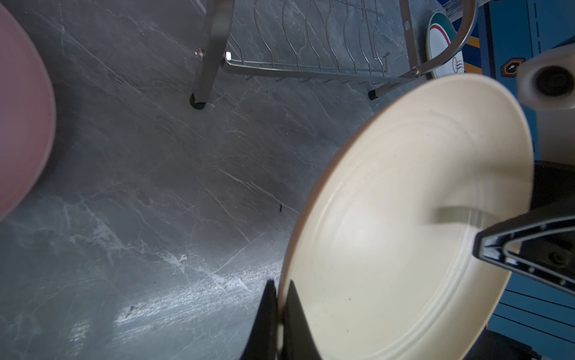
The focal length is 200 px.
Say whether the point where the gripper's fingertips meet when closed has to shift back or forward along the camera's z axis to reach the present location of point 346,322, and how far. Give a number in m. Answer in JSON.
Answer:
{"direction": "forward", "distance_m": 0.025}

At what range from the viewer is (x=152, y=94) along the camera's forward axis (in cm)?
19.7

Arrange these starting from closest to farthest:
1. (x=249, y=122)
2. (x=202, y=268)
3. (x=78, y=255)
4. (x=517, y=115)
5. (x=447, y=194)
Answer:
(x=517, y=115) < (x=447, y=194) < (x=78, y=255) < (x=202, y=268) < (x=249, y=122)

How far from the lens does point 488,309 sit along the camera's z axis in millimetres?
157

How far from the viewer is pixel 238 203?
235 millimetres

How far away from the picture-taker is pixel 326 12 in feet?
1.074

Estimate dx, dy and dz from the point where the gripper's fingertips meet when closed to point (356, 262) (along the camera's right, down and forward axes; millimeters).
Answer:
(45, -4, 24)

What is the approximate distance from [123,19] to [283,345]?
269 millimetres

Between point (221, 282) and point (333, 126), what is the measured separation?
0.255m

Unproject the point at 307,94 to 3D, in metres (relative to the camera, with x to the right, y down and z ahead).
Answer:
(0.039, -0.113, 0.297)

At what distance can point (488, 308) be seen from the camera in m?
0.158

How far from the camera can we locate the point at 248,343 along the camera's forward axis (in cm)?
6.1

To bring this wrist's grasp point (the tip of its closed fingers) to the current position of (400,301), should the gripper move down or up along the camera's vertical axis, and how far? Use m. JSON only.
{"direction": "down", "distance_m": 0.032}

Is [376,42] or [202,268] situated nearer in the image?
[202,268]

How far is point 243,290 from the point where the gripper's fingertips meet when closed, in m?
0.161

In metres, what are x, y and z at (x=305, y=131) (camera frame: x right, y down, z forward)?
(0.036, -0.061, 0.291)

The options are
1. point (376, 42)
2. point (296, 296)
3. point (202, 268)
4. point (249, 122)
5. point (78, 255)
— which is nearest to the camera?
point (296, 296)

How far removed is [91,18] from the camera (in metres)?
0.177

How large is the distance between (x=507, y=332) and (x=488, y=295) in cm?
65.5

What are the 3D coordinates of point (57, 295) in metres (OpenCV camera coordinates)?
(-0.174, 0.087, 0.157)

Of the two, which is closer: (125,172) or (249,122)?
(125,172)

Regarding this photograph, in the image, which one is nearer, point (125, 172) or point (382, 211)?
point (382, 211)

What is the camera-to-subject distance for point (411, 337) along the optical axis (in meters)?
0.150

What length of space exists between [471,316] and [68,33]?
39.1 centimetres

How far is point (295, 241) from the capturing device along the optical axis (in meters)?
0.077

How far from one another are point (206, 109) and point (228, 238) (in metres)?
0.136

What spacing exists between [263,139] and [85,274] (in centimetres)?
20.5
